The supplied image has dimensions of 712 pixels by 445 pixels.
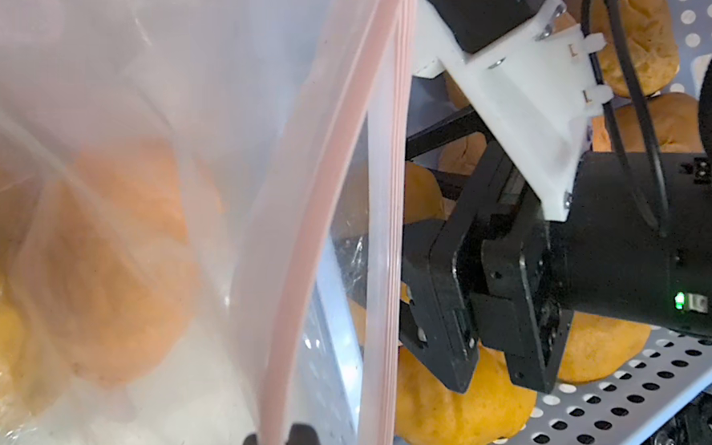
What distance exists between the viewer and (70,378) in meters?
0.183

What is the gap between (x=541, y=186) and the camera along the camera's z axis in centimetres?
18.9

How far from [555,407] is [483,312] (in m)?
0.162

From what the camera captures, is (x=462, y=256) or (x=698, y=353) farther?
(x=698, y=353)

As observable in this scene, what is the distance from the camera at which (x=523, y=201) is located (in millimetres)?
197

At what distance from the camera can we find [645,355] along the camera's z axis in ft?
1.206

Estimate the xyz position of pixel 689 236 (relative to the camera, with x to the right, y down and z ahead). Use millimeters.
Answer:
(101, 3, 188)

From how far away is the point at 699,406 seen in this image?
1.552 feet

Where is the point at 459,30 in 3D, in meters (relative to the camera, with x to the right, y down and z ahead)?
(0.031, -0.057, 0.172)

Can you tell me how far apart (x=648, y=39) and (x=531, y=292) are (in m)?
0.250

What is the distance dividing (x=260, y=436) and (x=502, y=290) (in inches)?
4.85

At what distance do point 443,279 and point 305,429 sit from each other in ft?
0.340

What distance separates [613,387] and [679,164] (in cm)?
18.7

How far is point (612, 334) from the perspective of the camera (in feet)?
1.100

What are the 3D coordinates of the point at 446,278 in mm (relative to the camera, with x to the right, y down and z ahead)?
(28, 16, 190)

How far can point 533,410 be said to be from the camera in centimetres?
33.7

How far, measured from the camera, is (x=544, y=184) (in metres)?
0.189

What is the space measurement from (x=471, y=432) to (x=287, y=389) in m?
0.214

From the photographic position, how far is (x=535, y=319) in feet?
0.653
